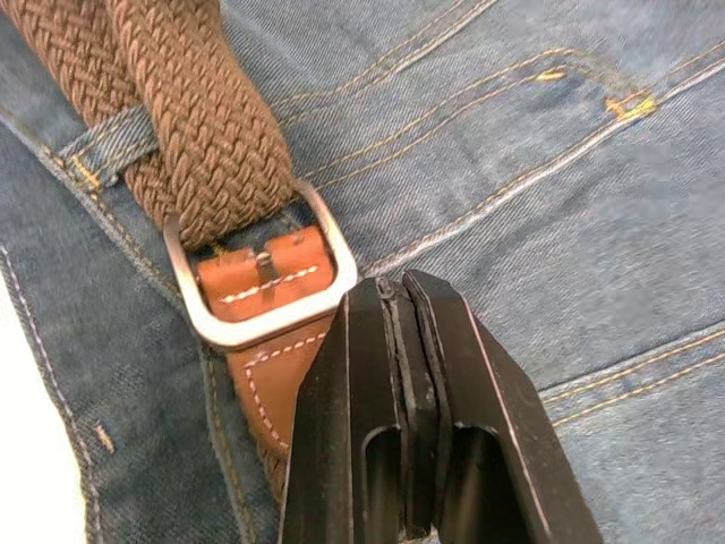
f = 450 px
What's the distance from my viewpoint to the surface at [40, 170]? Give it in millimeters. 137 millimeters.
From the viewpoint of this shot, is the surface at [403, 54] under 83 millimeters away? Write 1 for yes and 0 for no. 0
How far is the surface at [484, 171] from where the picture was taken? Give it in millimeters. Maybe 153 millimeters.
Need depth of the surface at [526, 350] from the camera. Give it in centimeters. Looks like 13.1 centimeters.
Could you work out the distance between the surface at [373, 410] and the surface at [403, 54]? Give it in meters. Close to 0.160 meters.
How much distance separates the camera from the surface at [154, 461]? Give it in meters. Depth: 0.105 meters.
